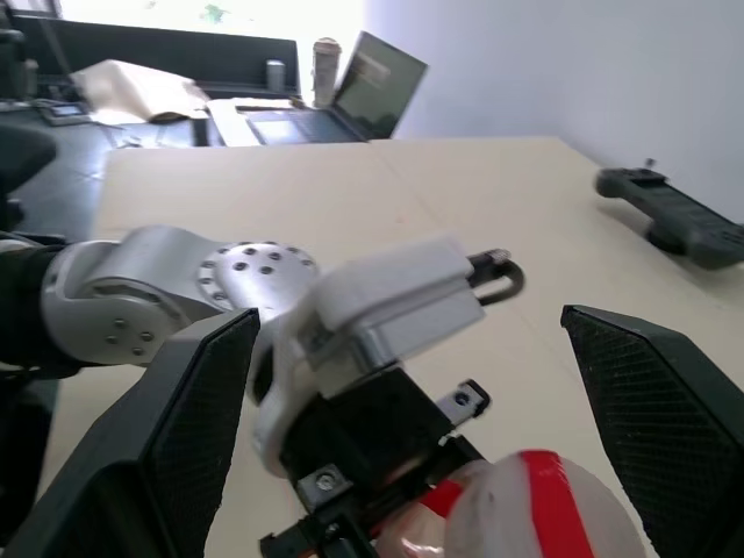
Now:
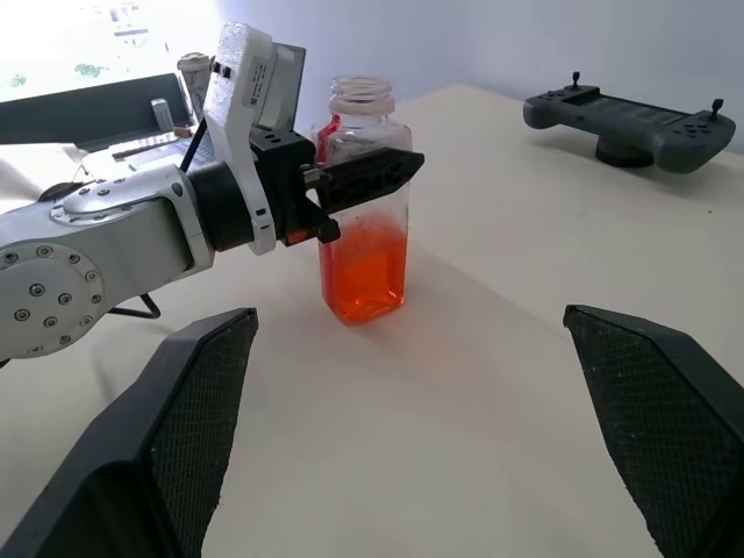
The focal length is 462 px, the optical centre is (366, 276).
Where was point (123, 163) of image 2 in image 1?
[243, 116]
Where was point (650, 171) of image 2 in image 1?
[684, 260]
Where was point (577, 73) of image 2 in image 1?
[650, 160]
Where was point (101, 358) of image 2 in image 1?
hidden
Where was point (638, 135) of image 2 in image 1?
[682, 228]
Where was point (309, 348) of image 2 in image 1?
hidden
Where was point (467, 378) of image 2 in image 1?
[481, 364]
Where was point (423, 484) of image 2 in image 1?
hidden
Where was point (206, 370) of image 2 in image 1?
on the gripper
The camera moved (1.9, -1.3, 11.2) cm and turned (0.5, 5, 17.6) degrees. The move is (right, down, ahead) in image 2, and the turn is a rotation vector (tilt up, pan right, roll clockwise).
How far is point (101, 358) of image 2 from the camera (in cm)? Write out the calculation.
In image 1: hidden, so can't triangulate
Depth ≈ 32.6 cm
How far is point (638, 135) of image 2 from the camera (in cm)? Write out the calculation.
In image 1: (682, 228)
Lens distortion: small
Without the rotation = (682, 228) rotated by (-0.5, -5, -17.6) degrees = (600, 152)
Parallax in x = 600 − 638 = -38 px
Pixels from centre = 600 − 366 = 234 px
Depth = (focal length × move right − pixels from centre × move ahead) ÷ parallax = (462 × 1.9 − 234 × 11.2) ÷ (-38) = (877.8 − 2620.8) ÷ (-38) = -1743 ÷ (-38) = 45.9 cm
